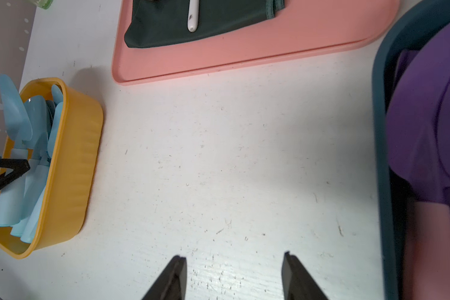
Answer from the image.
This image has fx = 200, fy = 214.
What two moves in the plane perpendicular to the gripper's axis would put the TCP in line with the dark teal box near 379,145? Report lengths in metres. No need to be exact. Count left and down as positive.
-0.09, -0.04
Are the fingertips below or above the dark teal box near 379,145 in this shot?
below
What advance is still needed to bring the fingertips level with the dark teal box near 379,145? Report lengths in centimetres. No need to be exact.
5
